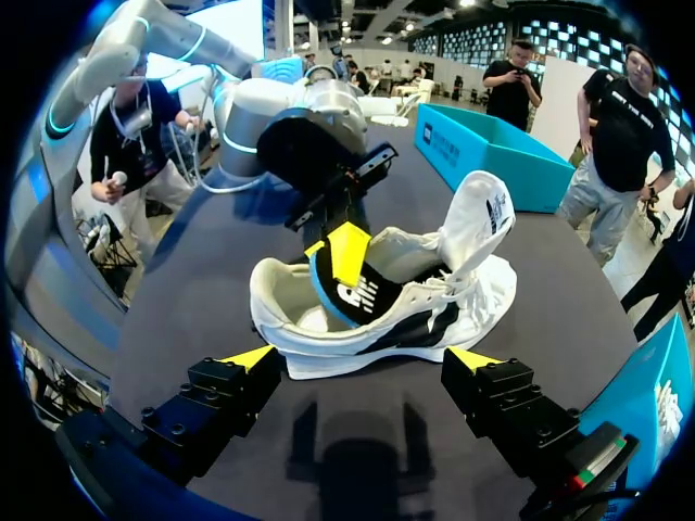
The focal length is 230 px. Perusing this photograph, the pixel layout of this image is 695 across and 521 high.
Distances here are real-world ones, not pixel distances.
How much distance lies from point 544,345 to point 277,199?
20.28 inches

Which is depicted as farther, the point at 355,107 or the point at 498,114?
the point at 498,114

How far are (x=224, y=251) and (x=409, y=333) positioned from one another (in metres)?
0.312

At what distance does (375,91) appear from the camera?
13.952 feet

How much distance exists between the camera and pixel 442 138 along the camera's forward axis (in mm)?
442

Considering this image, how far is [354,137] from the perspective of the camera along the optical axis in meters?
0.219

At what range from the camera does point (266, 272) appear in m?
0.154

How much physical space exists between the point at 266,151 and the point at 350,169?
7.8cm

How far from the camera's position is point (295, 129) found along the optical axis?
0.528 ft

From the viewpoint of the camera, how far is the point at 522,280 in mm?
290

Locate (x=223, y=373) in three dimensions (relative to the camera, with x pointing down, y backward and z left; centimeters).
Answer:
(3.7, -6.2, 4.8)

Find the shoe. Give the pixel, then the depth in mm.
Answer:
[434,308], 178 mm

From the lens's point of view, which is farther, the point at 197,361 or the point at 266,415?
the point at 197,361

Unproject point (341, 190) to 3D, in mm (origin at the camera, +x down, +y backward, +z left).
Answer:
(-64, -183, 17)

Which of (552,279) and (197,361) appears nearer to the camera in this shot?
(197,361)

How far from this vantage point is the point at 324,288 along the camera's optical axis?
144mm

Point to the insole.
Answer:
(323, 300)

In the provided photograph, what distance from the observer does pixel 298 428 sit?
17.4 centimetres

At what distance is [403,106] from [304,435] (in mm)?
2808
